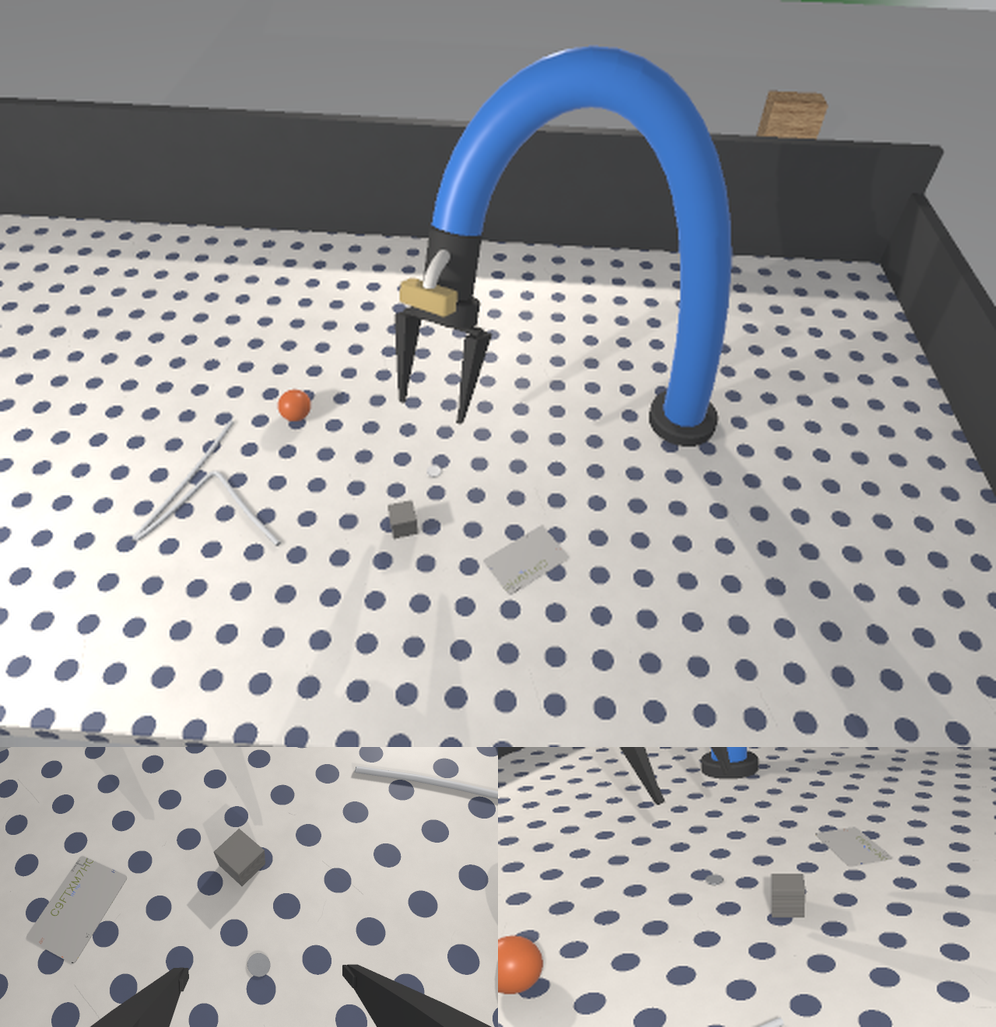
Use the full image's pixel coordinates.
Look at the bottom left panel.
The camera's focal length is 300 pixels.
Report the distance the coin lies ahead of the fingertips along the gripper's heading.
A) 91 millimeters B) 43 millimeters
A) 91 millimeters
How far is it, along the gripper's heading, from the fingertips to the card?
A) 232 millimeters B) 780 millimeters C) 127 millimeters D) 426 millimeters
C) 127 millimeters
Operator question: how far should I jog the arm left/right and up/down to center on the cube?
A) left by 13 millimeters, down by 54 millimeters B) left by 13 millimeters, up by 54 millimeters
B) left by 13 millimeters, up by 54 millimeters
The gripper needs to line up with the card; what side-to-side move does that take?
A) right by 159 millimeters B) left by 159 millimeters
B) left by 159 millimeters
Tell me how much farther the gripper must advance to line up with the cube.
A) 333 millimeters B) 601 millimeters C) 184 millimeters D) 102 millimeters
D) 102 millimeters
